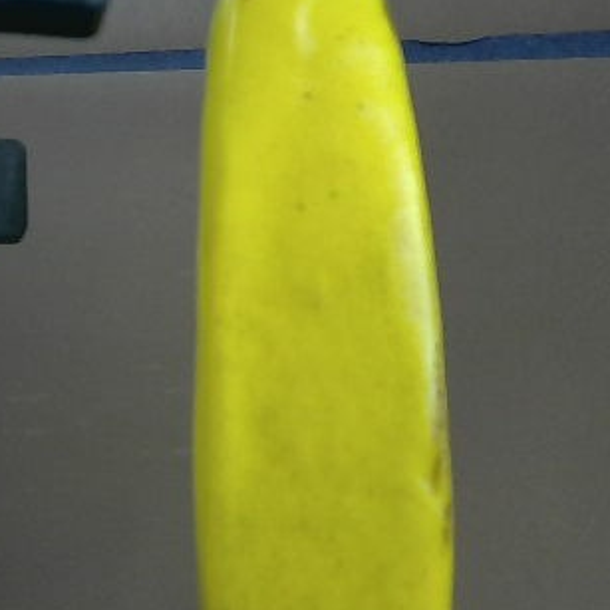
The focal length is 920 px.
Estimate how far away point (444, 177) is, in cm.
34.2
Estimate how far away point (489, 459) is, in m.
0.308
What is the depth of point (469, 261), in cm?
32.9
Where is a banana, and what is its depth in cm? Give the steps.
Pixel: (322, 489)
Endpoints: (199, 293), (438, 293)
Size in the image = 438 - 199 = 239 px
Actual size ≈ 2.9 cm
Distance from the camera = focal length × actual size / size in the image = 920 × 2.9 / 239 = 11.2 cm
